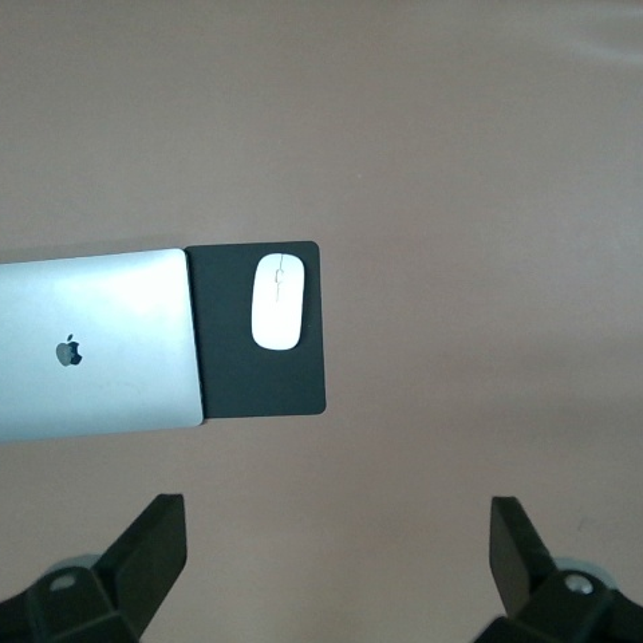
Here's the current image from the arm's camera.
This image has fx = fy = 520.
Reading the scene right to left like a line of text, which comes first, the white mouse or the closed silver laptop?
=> the white mouse
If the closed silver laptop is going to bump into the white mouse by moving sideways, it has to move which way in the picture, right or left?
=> right
